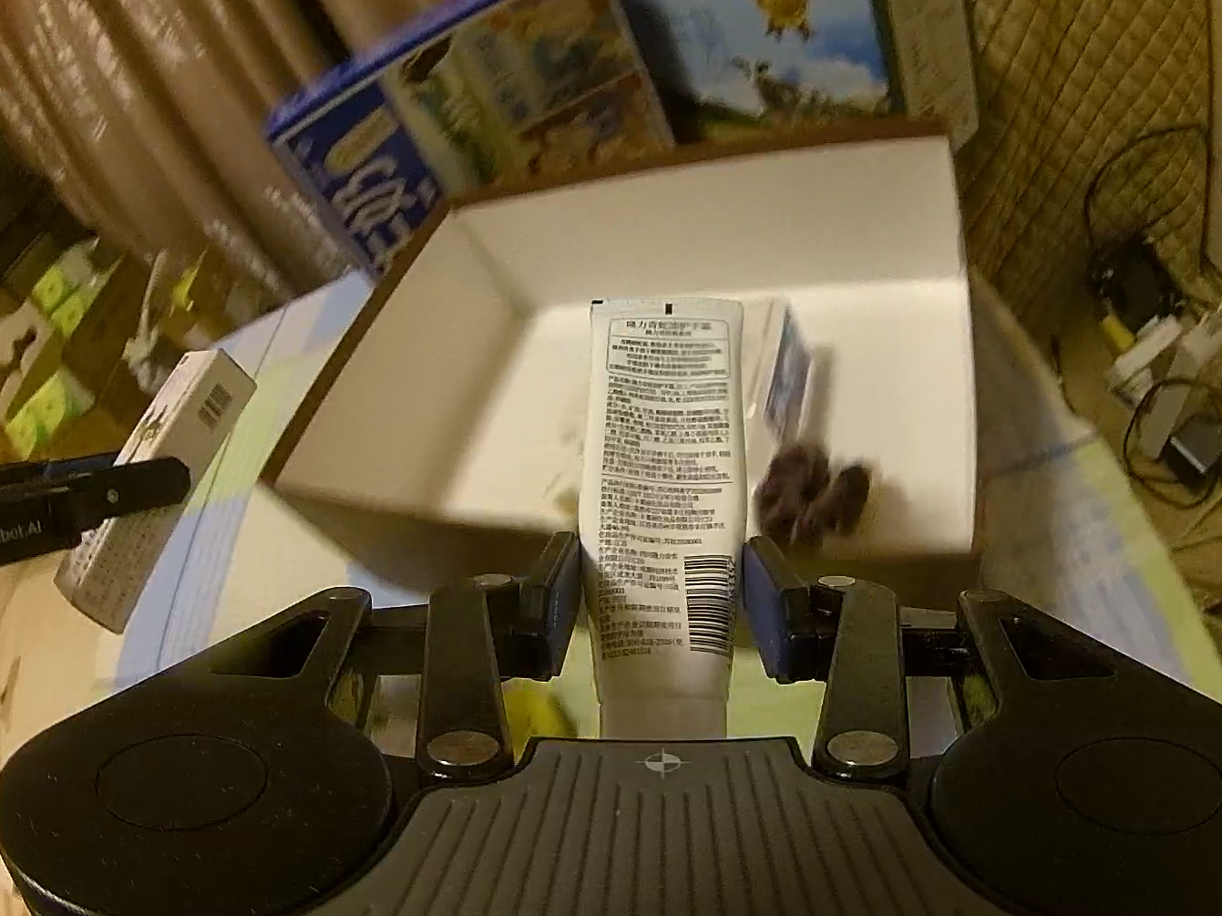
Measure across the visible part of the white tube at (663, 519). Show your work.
Real size ≈ 3.6 cm
Endpoints: (579, 519), (744, 519)
Apparent size = 744 - 579 = 165 px
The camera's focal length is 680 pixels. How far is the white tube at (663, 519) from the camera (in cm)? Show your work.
Distance = focal length × real size / apparent size = 680 × 3.6 / 165 = 14.8 cm
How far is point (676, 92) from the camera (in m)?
0.553
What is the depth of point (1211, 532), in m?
0.495
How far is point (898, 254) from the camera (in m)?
0.396
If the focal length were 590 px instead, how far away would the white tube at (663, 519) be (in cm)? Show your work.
Distance = focal length × real size / apparent size = 590 × 3.6 / 165 = 12.9 cm
